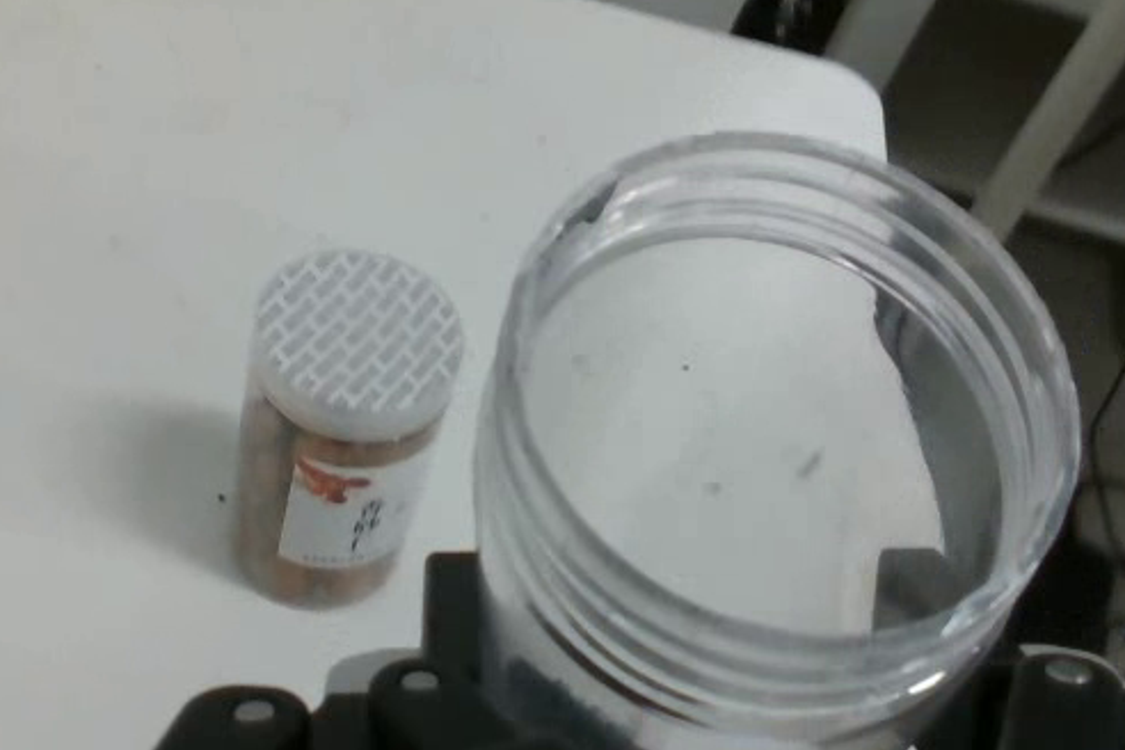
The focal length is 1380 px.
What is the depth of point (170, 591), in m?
0.480
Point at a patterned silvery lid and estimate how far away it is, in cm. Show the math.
Location: (360, 339)
Edges: (257, 326), (458, 366)
Size in the image = √((458 − 257)² + (366 − 326)²) = 205 px
Real size ≈ 6.0 cm
Depth = focal length × real size ÷ size in the image = 1380 × 6.0 ÷ 205 = 40.4 cm
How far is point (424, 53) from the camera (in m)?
0.675
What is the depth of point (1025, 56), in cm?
129.3
